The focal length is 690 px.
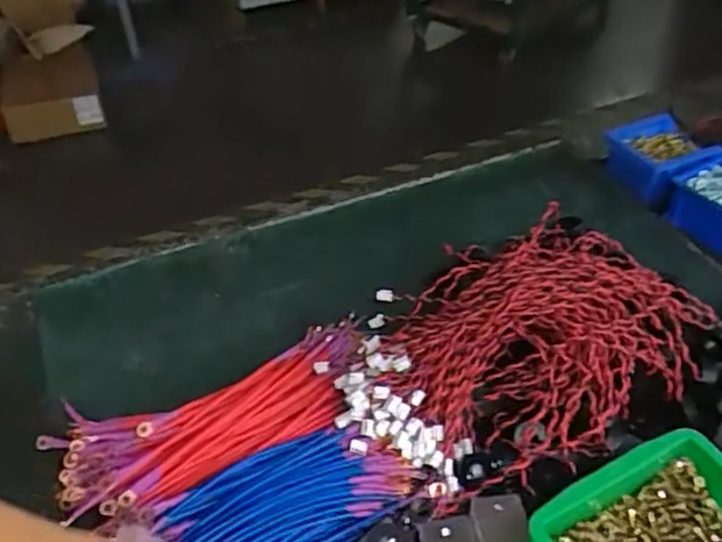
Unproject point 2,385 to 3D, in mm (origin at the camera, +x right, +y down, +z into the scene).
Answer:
(-966, 309, 1906)

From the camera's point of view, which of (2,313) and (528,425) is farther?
(2,313)

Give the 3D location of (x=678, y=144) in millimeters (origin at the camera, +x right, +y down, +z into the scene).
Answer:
(472, -187, 1014)

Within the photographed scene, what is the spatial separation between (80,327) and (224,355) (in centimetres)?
17.2

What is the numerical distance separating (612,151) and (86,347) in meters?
0.759

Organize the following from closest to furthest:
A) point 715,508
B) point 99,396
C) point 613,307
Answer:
point 715,508 → point 613,307 → point 99,396

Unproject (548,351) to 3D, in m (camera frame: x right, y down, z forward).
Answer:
(0.167, 0.072, 0.612)

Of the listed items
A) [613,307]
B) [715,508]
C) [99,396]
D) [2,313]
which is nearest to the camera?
[715,508]

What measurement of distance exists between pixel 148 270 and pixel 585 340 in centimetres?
51.5

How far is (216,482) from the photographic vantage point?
0.603 meters

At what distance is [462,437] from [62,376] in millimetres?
427

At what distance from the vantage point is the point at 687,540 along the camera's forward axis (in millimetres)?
551

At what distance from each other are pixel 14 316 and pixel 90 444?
4.635 feet

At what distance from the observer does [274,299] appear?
0.810m

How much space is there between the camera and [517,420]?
2.046 feet

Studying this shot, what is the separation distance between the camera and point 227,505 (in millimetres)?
592

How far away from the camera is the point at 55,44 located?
2519mm

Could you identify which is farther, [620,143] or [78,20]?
[78,20]

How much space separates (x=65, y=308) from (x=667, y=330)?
65.0 cm

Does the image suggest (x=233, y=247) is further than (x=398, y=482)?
Yes

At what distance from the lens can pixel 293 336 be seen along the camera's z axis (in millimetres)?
756

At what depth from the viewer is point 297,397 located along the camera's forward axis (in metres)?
0.657

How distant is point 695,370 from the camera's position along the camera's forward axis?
66.9cm
